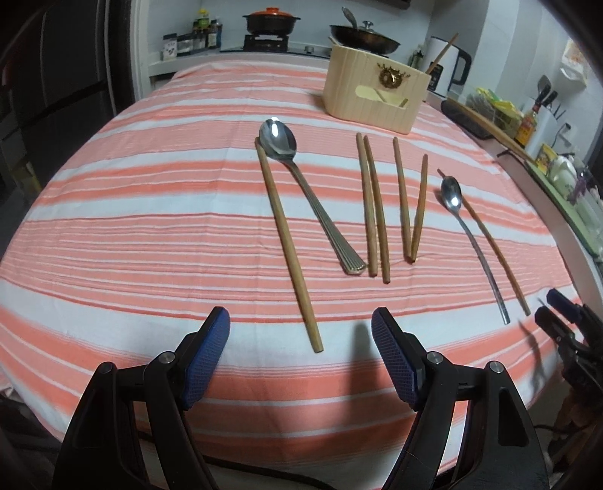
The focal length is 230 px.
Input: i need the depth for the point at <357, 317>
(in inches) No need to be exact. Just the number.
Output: 5
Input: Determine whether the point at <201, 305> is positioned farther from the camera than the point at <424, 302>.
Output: No.
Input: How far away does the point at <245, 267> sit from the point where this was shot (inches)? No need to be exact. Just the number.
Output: 6
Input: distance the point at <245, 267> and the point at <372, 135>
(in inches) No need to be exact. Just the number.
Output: 11
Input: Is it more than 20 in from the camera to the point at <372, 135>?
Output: No.
